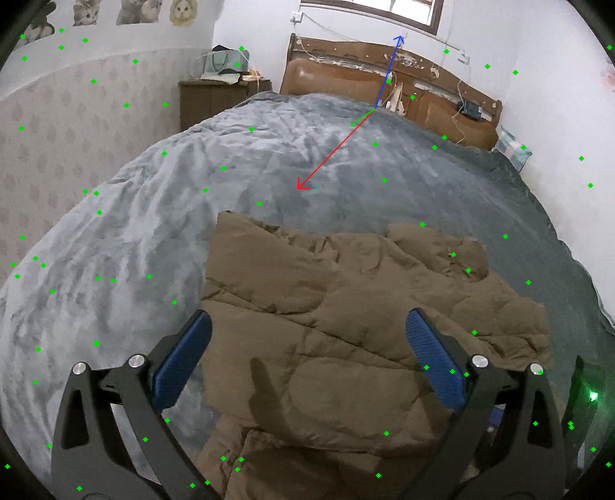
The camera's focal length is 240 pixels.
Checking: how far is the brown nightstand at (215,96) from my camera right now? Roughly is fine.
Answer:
1.3 m
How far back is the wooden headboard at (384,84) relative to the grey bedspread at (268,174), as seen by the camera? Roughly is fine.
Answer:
0.9 m
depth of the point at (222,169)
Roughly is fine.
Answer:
0.5 m
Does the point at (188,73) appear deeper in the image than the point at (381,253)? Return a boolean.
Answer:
True
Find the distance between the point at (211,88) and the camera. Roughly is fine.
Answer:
1.3 m
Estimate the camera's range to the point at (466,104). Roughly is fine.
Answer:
1.3 m
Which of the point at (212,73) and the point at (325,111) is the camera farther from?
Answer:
The point at (212,73)
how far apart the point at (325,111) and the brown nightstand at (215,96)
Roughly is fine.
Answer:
0.9 m
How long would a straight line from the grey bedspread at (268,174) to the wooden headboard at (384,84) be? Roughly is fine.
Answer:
1.5 m
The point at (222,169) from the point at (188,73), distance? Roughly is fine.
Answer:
1.6 m
